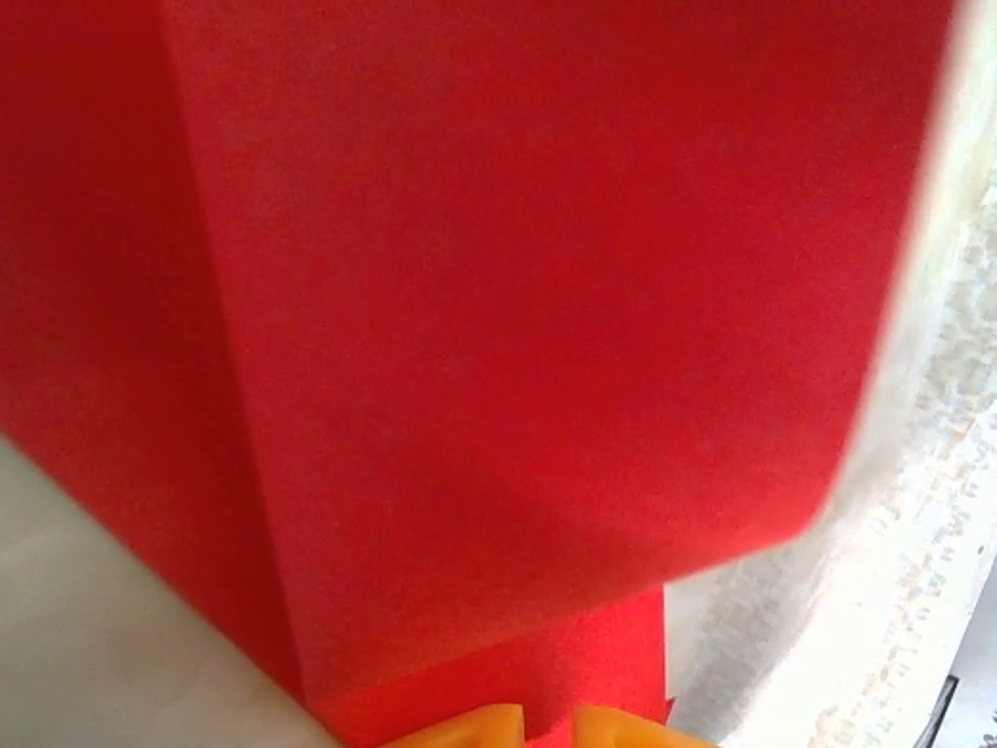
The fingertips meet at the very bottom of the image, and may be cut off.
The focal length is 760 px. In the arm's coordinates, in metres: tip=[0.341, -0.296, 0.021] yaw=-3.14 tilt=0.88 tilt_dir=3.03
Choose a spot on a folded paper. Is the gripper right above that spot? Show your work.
Folded paper: at (517, 286)
Going straight down, the gripper lands at: (531, 727)
Offset right in the picture ≈ 0.001 m
Offset up in the picture ≈ 0.057 m
Picture right, in the arm's axes = (cos(yaw), sin(yaw)) = (cos(-3.14), sin(-3.14)) = (-1.000, -0.002)
Picture up, in the arm's axes = (-sin(yaw), cos(yaw)) = (0.002, -1.000)
Move = offset right × picture right + offset up × picture up = 0.001 × (-1.000, -0.002) + 0.057 × (0.002, -1.000) = (-0.001, -0.057) m
Target = tip + move = (0.341, -0.296) + (-0.001, -0.057) = (0.340, -0.353) m
Distance to move = √((-0.001)² + (-0.057)²) = 0.057 m
Lined up (within 0.02 m)? 0.057 ≥ 0.02, so no
